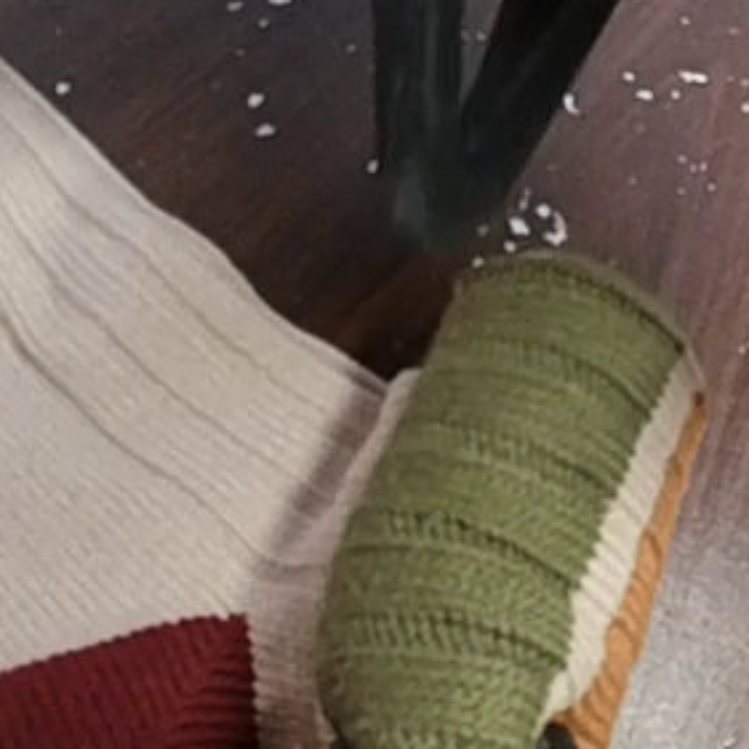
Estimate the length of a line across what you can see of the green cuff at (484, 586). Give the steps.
Real size ≈ 2.6 cm
Edges: (347, 533), (570, 620)
Apparent size = √((570 - 347)² + (620 - 533)²) = 239 px
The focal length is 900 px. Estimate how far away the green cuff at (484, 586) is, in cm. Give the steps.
Distance = focal length · real size / apparent size = 900 · 2.6 / 239 = 9.8 cm
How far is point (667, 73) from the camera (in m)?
0.232
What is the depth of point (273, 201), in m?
0.169
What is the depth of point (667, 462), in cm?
11.0
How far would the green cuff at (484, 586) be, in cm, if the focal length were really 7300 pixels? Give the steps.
Distance = focal length · real size / apparent size = 7300 · 2.6 / 239 = 79.4 cm
